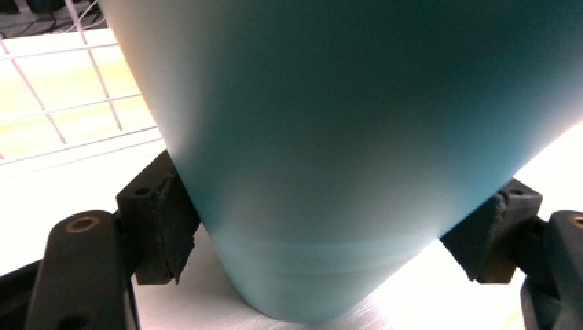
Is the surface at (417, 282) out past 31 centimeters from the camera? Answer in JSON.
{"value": false}
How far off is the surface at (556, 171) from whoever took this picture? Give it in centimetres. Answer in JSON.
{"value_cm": 22.3}
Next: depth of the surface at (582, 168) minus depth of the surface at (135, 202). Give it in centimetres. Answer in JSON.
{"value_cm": 15.3}
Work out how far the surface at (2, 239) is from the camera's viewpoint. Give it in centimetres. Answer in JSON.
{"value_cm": 14.9}
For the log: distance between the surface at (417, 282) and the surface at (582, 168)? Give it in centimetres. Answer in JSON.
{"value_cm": 17.8}
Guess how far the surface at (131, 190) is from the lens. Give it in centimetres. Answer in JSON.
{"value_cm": 7.4}
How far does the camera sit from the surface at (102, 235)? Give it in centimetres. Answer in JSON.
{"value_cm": 6.6}
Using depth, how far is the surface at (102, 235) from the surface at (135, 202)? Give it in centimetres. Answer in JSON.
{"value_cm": 1.0}
